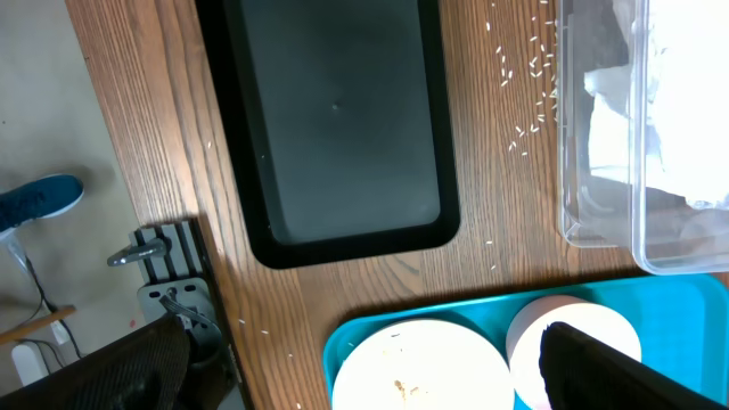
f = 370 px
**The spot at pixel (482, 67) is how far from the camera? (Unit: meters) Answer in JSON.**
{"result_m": 0.333}

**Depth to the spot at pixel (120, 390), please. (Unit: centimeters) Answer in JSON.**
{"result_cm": 7.0}

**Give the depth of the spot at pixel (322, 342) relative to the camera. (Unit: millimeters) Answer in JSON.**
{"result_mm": 391}

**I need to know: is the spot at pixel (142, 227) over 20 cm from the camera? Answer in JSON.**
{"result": true}

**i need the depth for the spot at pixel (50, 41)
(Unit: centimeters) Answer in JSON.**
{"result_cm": 115.4}

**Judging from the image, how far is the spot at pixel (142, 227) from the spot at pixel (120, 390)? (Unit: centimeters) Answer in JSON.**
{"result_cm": 34.0}

